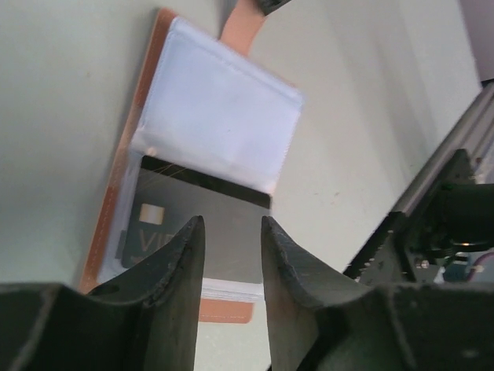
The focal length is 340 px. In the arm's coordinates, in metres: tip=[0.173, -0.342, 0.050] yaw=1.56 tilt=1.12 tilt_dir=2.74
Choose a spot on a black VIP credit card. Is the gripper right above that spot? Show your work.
Black VIP credit card: pixel (179, 193)
Spot straight below the gripper: (182, 223)
Error right in the picture: about -0.010 m
Error up in the picture: about 0.015 m
Picture right, in the arm's axes = (cos(yaw), sin(yaw)) = (cos(1.56), sin(1.56)) = (0.011, 1.000)
Picture up, in the arm's axes = (-sin(yaw), cos(yaw)) = (-1.000, 0.011)
Move = error right * picture right + error up * picture up = -0.010 * (0.011, 1.000) + 0.015 * (-1.000, 0.011) = (-0.015, -0.010) m
Goal = tip + move = (0.173, -0.342) + (-0.015, -0.010) = (0.158, -0.352) m
Length of the move = sqrt((-0.015)^2 + (-0.010)^2) = 0.018 m
Lined up (within 0.02 m)? 0.018 < 0.02, so yes
